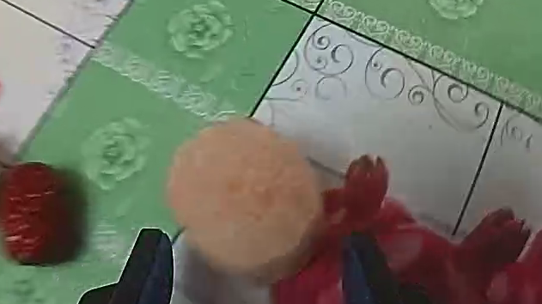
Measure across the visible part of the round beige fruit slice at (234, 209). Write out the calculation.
True size: about 3.3 cm
Edges: (189, 243), (306, 157)
Size in pixels = sqrt((306 - 189)^2 + (243 - 157)^2) = 145 px
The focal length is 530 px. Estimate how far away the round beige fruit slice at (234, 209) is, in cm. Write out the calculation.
Depth = focal length * true size / size in pixels = 530 * 3.3 / 145 = 12.1 cm
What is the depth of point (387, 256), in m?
0.134
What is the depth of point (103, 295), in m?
0.093
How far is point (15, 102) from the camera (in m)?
0.164
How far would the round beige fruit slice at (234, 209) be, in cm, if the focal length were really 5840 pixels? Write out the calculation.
Depth = focal length * true size / size in pixels = 5840 * 3.3 / 145 = 132.9 cm
